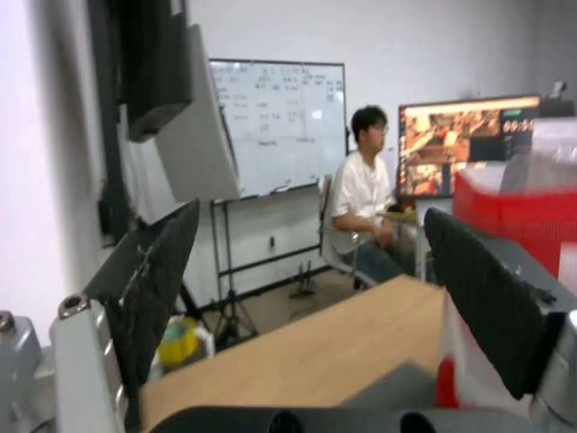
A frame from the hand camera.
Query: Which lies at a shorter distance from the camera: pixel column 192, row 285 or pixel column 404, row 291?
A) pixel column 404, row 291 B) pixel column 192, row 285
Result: A
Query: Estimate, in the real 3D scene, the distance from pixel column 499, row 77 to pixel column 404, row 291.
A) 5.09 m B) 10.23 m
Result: A
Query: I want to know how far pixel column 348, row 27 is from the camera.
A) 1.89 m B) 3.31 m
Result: B
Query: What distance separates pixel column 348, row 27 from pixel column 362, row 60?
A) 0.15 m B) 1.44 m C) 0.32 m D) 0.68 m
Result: C
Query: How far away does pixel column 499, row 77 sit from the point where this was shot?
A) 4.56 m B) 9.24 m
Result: A
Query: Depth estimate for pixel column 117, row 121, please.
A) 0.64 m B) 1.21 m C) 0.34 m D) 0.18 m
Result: A
